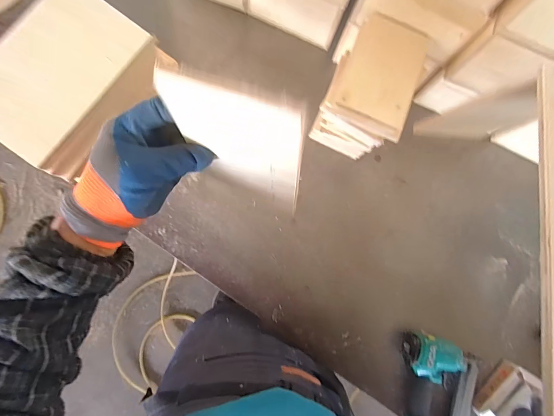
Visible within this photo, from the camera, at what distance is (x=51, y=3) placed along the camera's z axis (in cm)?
34.2

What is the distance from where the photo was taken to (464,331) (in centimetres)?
66.3

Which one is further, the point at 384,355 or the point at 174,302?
the point at 174,302

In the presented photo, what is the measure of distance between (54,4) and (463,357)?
0.820 m

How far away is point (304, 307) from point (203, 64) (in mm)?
560

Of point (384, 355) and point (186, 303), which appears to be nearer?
point (384, 355)

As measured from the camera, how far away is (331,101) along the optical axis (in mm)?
539

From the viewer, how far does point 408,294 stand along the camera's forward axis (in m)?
0.667

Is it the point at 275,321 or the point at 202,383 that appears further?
the point at 275,321

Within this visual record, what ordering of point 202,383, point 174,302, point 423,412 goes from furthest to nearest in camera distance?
point 174,302 > point 423,412 > point 202,383

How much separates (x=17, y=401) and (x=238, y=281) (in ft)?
1.272

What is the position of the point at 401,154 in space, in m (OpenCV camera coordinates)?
(0.277, -0.120, 0.695)

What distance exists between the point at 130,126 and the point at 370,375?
24.51 inches

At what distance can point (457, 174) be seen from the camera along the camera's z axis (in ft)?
2.283

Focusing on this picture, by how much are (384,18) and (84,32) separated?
0.468m

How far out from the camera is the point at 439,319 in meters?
0.666

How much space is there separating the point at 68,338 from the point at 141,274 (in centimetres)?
109.9

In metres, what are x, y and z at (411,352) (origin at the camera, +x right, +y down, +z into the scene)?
(0.255, 0.272, 0.594)

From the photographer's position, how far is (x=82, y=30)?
36.3 cm

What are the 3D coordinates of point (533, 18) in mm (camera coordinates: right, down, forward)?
(369, -273, 443)

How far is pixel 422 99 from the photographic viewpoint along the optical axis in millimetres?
699

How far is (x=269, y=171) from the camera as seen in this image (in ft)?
1.107

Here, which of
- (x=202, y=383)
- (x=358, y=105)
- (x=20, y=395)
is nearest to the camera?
(x=20, y=395)
